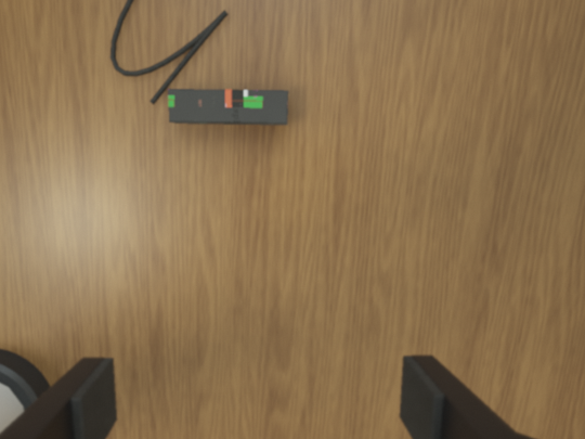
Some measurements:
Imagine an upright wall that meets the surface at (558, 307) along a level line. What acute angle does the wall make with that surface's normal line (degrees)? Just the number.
0

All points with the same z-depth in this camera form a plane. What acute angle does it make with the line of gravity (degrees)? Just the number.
80

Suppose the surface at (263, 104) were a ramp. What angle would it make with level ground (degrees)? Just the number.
0

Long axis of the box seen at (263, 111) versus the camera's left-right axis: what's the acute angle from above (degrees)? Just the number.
2

